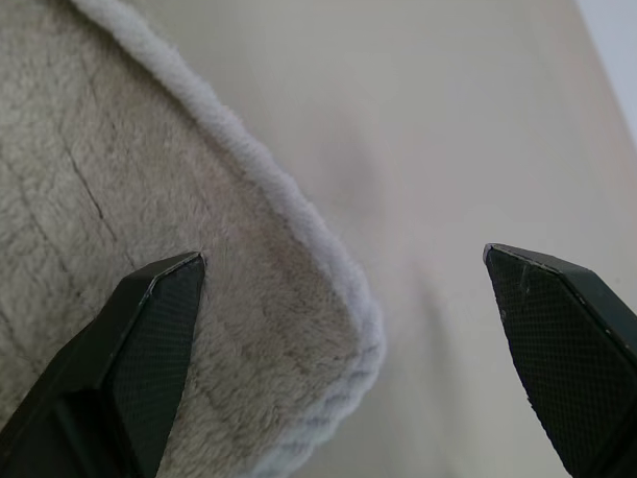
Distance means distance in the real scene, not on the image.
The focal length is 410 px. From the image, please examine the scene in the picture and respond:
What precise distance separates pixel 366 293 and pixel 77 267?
7.2 centimetres

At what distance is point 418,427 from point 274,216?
73 millimetres

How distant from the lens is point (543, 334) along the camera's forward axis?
0.078 m

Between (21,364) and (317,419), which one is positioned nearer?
(21,364)

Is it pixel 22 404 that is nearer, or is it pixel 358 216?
pixel 22 404

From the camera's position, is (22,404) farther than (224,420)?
No

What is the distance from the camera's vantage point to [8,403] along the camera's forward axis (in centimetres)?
6.7

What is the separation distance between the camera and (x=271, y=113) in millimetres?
115

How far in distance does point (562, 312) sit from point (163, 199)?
83 millimetres

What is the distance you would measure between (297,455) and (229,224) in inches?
2.17

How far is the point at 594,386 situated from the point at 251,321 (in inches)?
2.63

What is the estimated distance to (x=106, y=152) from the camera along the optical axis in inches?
3.38

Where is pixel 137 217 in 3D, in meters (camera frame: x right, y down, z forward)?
(-0.039, -0.005, 0.088)

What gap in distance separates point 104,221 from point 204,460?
0.052 m

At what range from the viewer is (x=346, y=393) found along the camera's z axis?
103 millimetres

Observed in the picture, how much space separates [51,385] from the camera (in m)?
0.056

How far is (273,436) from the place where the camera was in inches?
3.53

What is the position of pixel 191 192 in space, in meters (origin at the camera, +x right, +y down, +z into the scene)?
(-0.030, -0.011, 0.096)

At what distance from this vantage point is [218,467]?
0.082 m

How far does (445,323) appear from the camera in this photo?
0.457 ft

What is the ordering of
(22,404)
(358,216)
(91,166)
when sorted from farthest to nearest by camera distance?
(358,216) > (91,166) > (22,404)

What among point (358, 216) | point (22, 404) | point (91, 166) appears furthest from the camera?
point (358, 216)

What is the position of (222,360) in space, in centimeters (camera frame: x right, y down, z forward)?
(-2.1, 2.7, 9.0)
